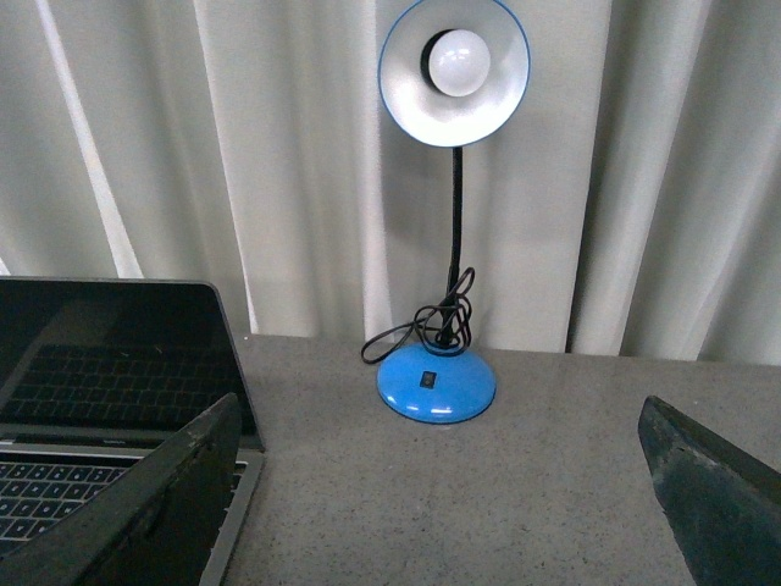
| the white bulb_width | 48 mm. |
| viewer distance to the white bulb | 372 mm. |
